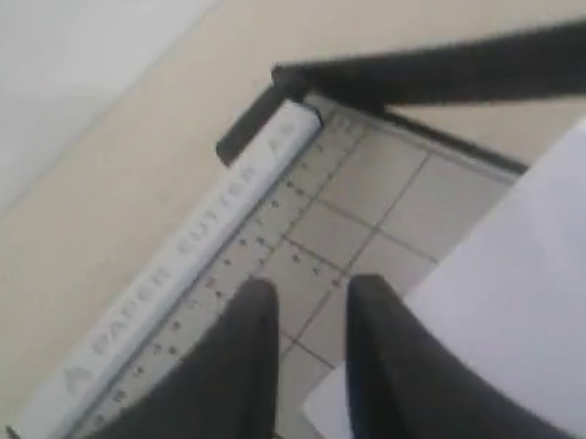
Point (337,301) appears at a camera distance of 25.9 centimetres.
Point (152,165) appears at a camera distance of 37.5 centimetres.
Point (544,109) appears at a camera distance of 31.6 centimetres.
Point (439,6) appears at a camera distance of 36.8 centimetres.
Point (123,9) appears at a camera distance of 38.8 centimetres.
Point (98,286) appears at a camera distance of 34.3 centimetres.
From the lens, point (546,80) is about 20.9 centimetres away.
